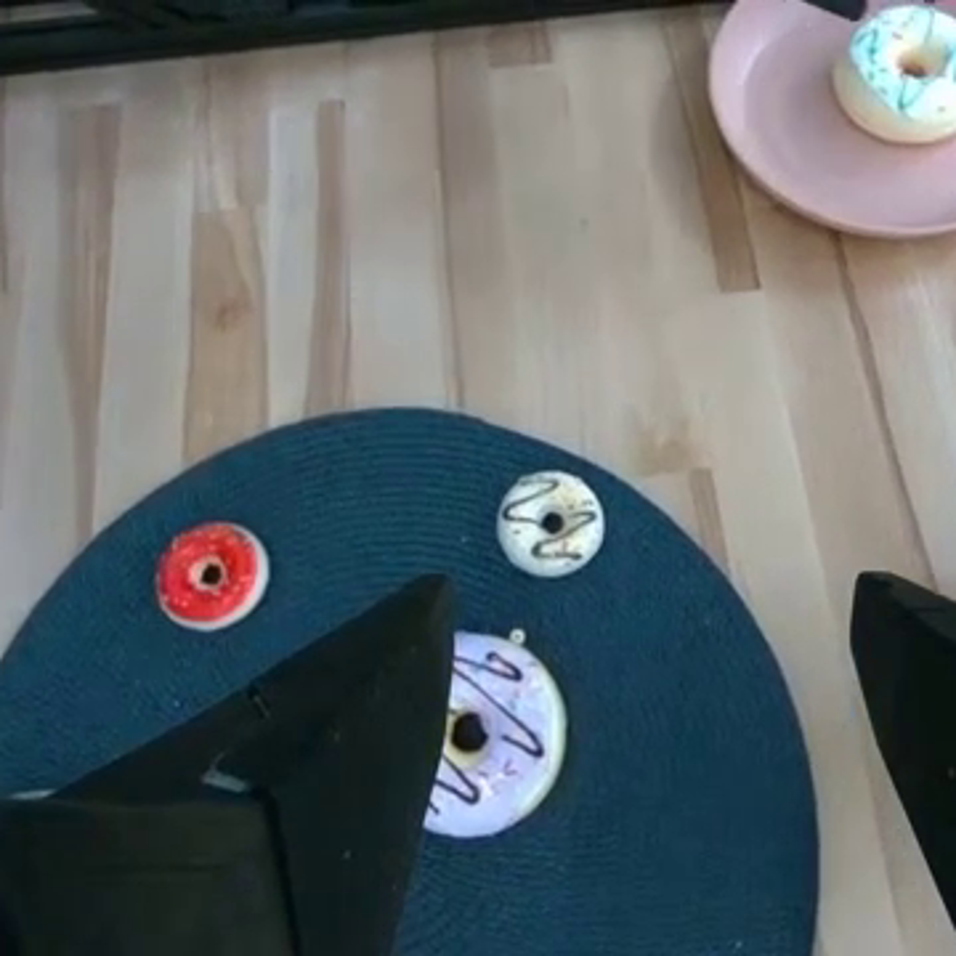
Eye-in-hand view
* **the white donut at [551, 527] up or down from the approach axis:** down
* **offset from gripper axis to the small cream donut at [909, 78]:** right 157 mm, then up 91 mm
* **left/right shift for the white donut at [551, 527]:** left 29 mm
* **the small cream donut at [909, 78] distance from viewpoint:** 452 mm
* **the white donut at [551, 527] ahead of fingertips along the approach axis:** 272 mm
